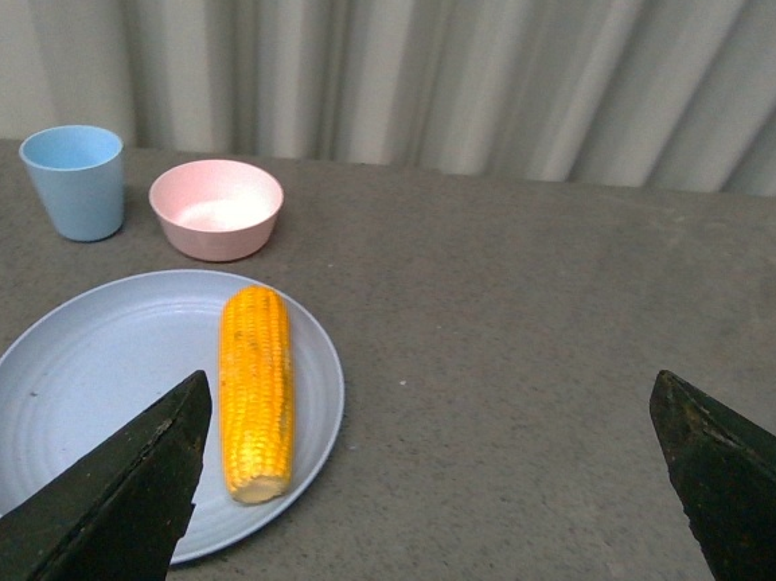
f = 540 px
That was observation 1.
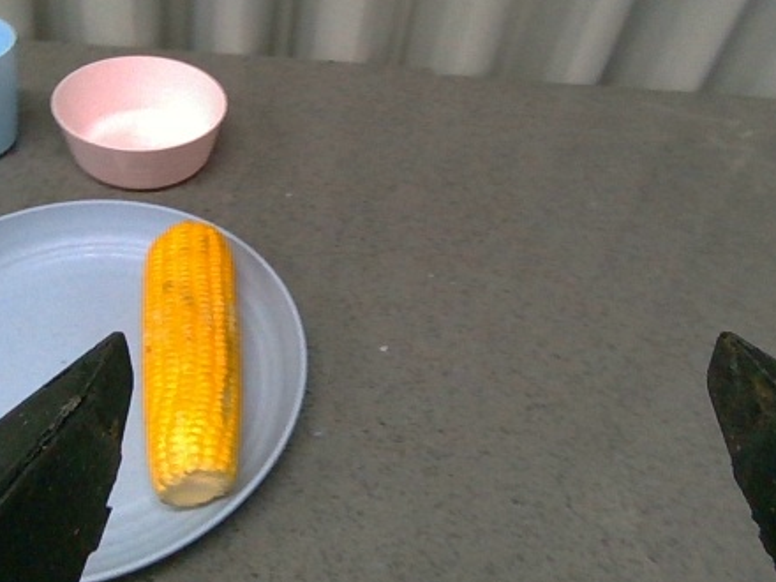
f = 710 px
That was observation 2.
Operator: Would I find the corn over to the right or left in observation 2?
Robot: Left
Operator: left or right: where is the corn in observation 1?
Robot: Left
